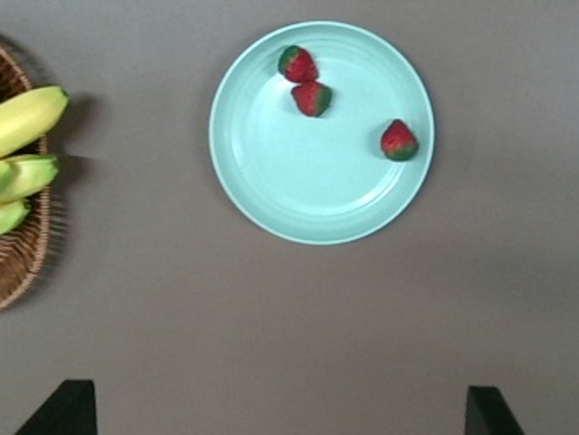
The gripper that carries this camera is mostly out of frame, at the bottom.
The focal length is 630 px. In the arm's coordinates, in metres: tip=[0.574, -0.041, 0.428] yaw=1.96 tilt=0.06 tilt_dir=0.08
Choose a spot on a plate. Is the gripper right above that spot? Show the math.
Plate: pixel (317, 185)
Where the gripper would land: (318, 186)
Offset right in the picture ≈ -0.001 m
Offset up in the picture ≈ 0.002 m
Picture right, in the arm's axes = (cos(yaw), sin(yaw)) = (cos(1.96), sin(1.96)) = (-0.379, 0.925)
Picture up, in the arm's axes = (-sin(yaw), cos(yaw)) = (-0.925, -0.379)
Move = offset right × picture right + offset up × picture up = -0.001 × (-0.379, 0.925) + 0.002 × (-0.925, -0.379) = (-0.001, -0.002) m
New position = tip + move = (0.574, -0.041) + (-0.001, -0.002) = (0.573, -0.043) m
Distance to move = √((-0.001)² + (-0.002)²) = 0.002 m
Lined up (within 0.02 m)? 0.002 < 0.02, so yes
